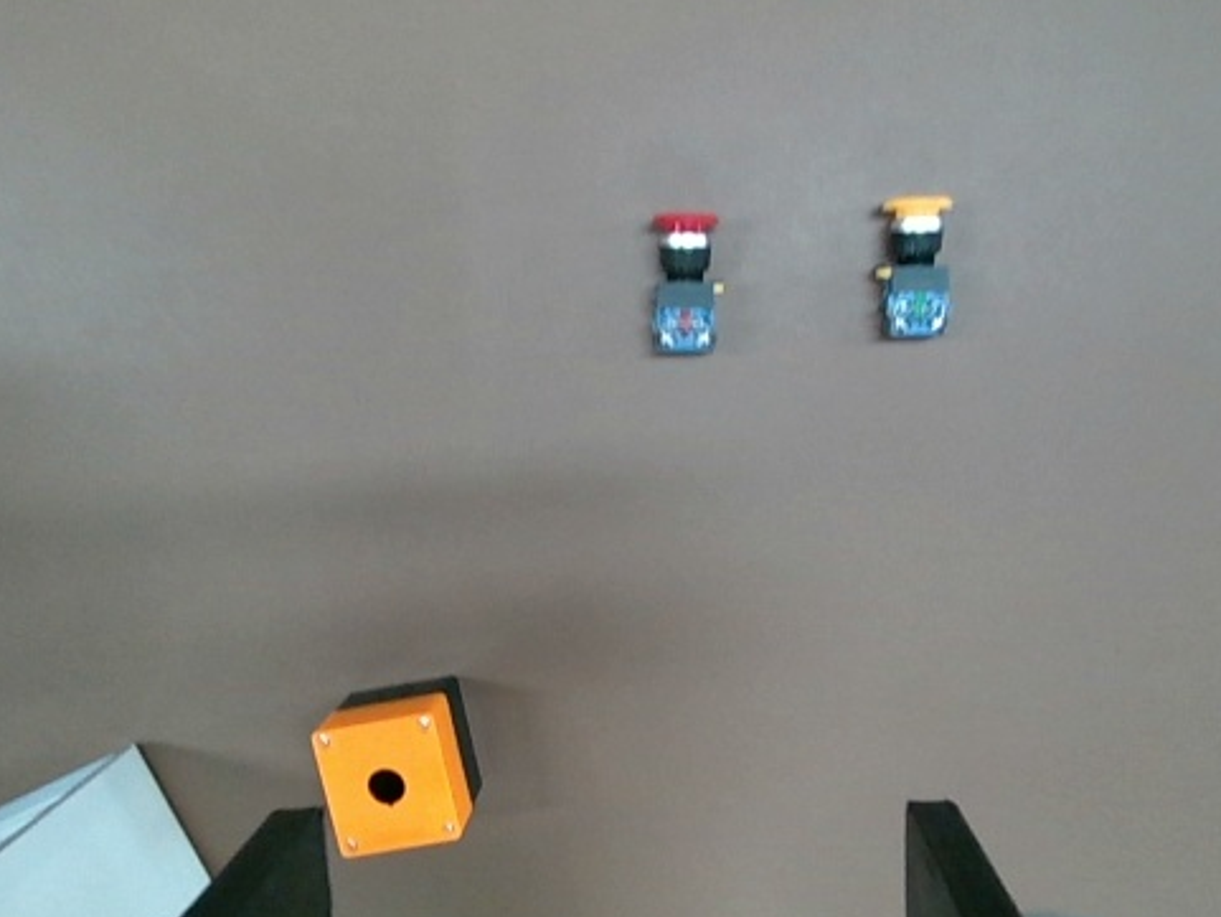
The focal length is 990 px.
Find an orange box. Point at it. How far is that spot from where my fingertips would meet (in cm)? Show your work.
Where the fingertips would meet: at (616, 821), depth ≈ 16.4 cm
Orange box: at (397, 758), depth ≈ 55.3 cm
Forward = object depth − fingertip depth = 55.3 − 16.4 = 38.9 cm
Right of the fingertips ≈ -14.9 cm
Down from the fingertips ≈ 10.6 cm
Straight-line distance = √(forward² + right² + down²) = √(38.9² + (-14.9)² + 10.6²) = 43.0 cm
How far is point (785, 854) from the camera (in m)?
0.627
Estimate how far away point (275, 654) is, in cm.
60.9
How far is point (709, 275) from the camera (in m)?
0.575
